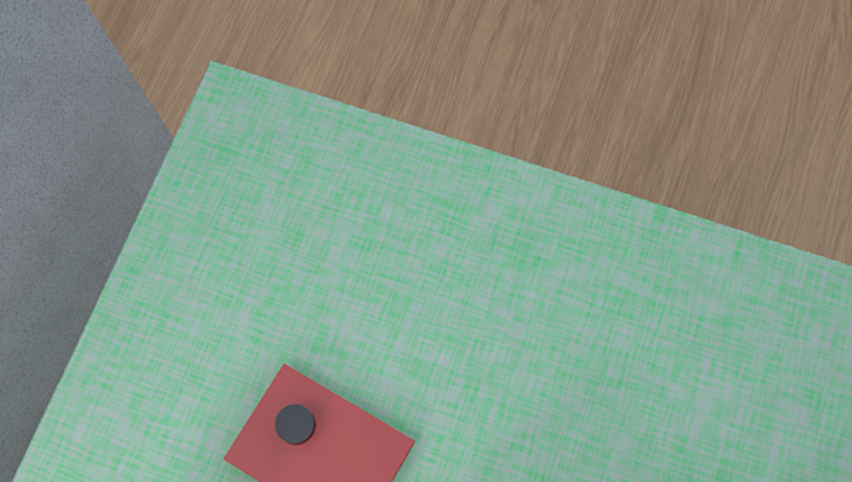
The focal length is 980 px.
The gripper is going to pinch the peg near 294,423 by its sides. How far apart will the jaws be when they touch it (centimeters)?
about 3.0 centimetres
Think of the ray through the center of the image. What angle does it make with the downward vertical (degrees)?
about 18 degrees
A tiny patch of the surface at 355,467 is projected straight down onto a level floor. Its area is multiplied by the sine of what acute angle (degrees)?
about 90 degrees
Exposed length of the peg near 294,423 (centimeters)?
about 1.3 centimetres
